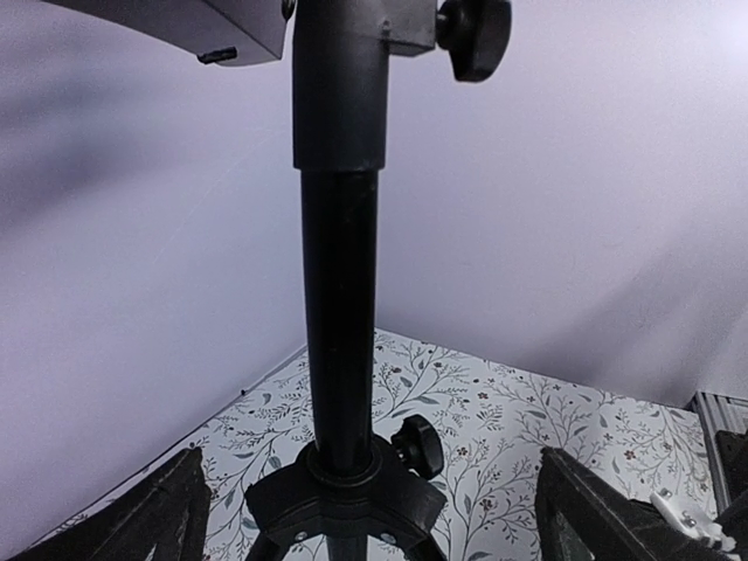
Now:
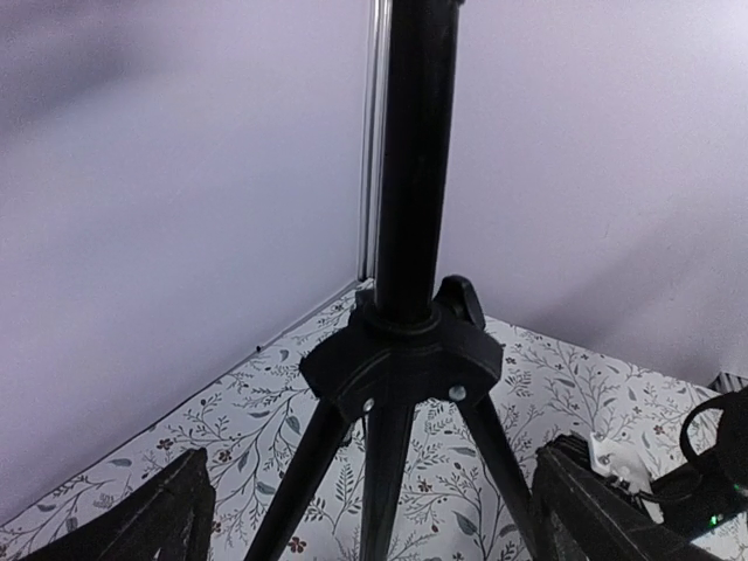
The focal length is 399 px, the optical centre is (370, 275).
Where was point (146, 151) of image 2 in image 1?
[128, 218]
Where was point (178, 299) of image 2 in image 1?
[164, 351]
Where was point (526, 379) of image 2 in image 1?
[497, 413]
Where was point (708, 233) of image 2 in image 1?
[674, 260]
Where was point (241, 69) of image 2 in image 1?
[213, 134]
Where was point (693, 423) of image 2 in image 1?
[665, 445]
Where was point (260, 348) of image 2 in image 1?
[244, 392]
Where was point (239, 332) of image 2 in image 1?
[223, 378]
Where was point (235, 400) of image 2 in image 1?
[221, 442]
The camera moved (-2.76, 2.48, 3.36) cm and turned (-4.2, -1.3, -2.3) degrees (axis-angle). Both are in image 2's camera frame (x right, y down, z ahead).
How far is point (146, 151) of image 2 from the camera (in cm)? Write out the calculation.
Same point in image 1: (128, 218)
Lens distortion: too large to triangulate
Depth by eye ≈ 34.3 cm
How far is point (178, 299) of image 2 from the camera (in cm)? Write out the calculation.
Same point in image 1: (164, 351)
Lens distortion: too large to triangulate
Depth by eye ≈ 42.9 cm
